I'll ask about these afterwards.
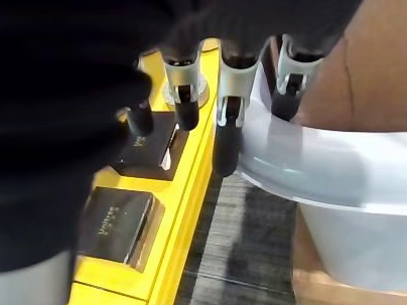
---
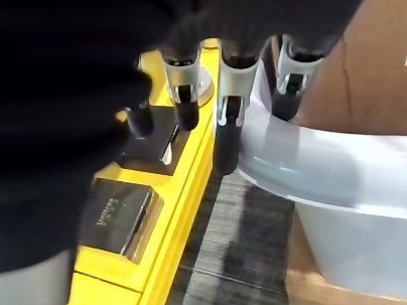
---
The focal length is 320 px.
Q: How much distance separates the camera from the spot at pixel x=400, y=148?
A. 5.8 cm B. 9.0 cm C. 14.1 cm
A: C.
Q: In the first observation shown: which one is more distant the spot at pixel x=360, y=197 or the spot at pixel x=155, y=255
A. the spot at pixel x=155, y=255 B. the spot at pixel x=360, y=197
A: A.
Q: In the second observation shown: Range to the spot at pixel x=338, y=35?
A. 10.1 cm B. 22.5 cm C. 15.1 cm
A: A.
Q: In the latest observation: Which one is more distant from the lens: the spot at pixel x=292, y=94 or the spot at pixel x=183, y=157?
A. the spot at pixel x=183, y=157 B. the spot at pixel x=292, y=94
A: A.
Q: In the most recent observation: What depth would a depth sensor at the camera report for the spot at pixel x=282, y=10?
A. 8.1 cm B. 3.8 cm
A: A.
